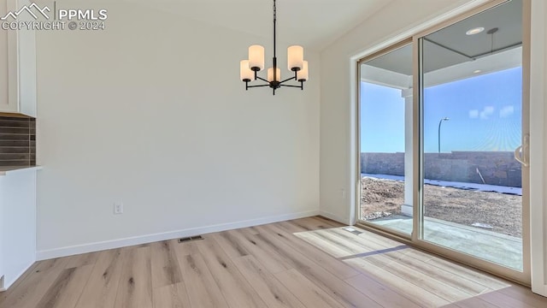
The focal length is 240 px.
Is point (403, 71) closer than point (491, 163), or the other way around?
point (491, 163)

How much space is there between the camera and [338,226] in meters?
3.41

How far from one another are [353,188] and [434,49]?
1.96 meters

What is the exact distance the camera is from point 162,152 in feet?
9.48

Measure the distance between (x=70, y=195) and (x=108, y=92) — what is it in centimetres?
116

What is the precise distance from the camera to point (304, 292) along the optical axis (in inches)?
71.5

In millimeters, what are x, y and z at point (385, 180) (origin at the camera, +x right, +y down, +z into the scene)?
(1532, 355, 3232)

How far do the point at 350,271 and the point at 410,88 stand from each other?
217 centimetres

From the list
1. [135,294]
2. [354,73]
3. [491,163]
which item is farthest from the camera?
[354,73]

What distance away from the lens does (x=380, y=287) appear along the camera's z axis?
187 cm

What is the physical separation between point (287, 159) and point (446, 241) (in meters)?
2.19

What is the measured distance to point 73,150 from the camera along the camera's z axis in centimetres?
251

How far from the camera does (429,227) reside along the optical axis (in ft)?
8.63

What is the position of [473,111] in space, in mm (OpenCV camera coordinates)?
(1909, -405, 2270)

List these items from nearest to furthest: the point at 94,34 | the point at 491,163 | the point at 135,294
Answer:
the point at 135,294 < the point at 491,163 < the point at 94,34

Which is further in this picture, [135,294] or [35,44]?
[35,44]

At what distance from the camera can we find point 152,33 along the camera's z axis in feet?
9.29

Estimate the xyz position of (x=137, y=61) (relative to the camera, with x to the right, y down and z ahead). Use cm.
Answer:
(-159, -108, 276)

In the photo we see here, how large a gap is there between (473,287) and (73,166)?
12.7 ft

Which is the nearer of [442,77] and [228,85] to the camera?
[442,77]

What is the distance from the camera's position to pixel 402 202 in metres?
3.03

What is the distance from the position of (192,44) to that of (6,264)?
2.78 meters

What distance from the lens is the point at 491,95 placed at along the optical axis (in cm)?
215
